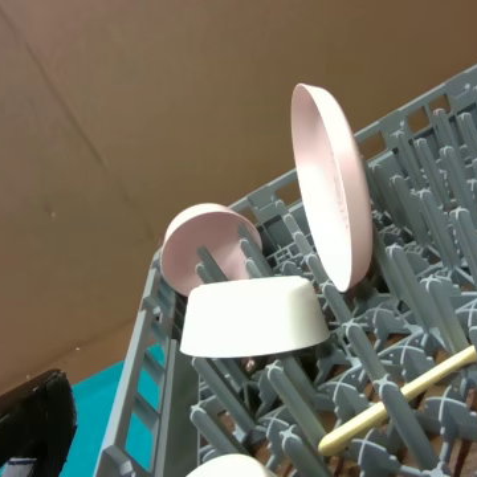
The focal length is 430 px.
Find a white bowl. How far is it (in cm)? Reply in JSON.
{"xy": [256, 317], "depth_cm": 30.1}
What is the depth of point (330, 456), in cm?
26.0
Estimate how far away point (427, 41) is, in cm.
56.0
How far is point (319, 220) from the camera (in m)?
0.461
